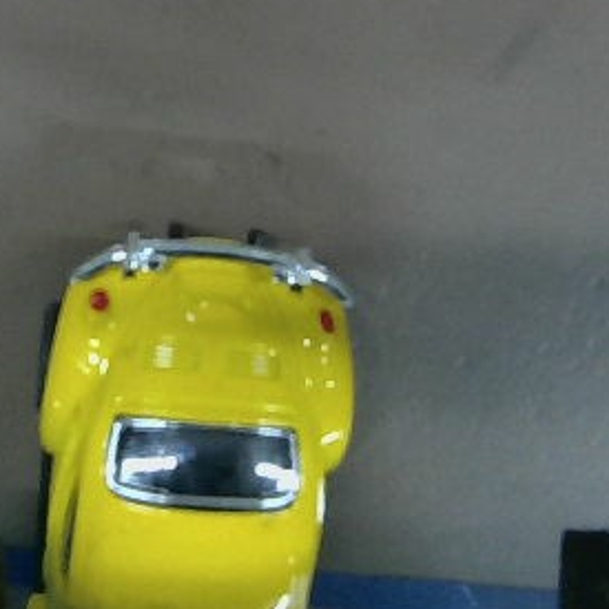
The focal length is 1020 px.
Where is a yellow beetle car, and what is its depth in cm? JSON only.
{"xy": [200, 375], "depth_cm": 14.0}
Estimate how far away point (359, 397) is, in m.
0.177
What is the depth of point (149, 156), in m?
0.156
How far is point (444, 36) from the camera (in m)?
0.149
